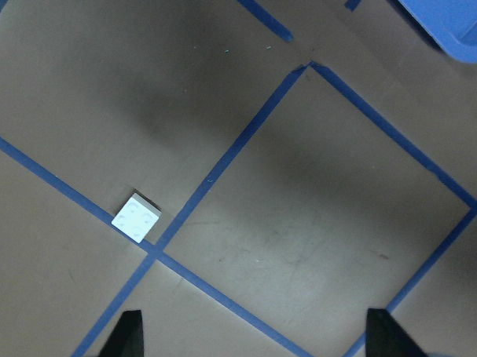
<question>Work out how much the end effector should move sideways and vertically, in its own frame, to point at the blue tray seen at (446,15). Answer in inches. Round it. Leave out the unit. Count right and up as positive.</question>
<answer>(7, 8)</answer>
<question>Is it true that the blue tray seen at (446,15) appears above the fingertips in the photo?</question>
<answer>yes</answer>
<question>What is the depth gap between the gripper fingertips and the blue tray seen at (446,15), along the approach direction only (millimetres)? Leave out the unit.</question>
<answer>190</answer>
